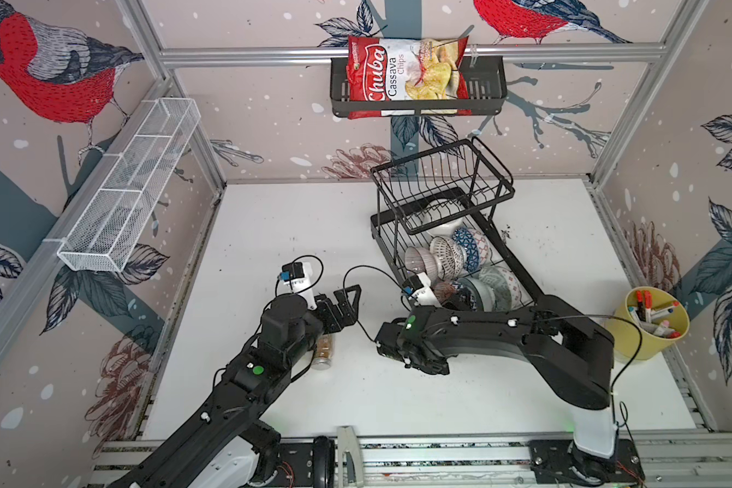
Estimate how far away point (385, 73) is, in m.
0.90
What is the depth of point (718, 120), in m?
0.81
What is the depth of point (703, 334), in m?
0.86
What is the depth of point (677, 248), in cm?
94.6
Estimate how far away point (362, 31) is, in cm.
93.8
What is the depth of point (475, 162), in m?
0.98
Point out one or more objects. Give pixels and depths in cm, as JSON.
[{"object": "red cassava chips bag", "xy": [379, 69], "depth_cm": 88.9}]
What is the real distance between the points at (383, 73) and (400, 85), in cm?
4.7
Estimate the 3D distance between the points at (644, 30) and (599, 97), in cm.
18.2
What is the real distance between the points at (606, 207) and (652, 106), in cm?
32.2
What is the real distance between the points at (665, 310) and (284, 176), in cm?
106.4
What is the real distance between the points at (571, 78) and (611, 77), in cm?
9.4
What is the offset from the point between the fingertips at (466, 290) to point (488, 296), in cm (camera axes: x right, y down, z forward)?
5.8, 2.1, 4.1
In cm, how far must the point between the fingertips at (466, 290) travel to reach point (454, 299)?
10.2
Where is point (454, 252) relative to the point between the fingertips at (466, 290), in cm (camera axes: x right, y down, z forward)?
-1.2, -7.3, 8.3
